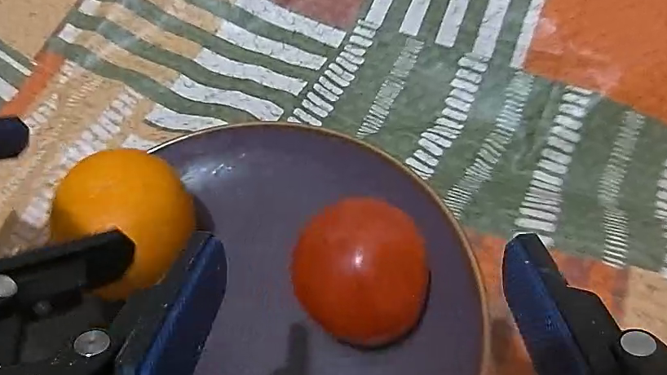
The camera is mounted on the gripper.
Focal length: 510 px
Prompt: In a left-right flipped copy of this picture, which side would the tomato at (360, 271) be on relative to the orange at (124, 216), left or right?
Response: Left

Prompt: Would nudging the tomato at (360, 271) leftward in the camera's view give it more room from the orange at (124, 216)?
Response: No

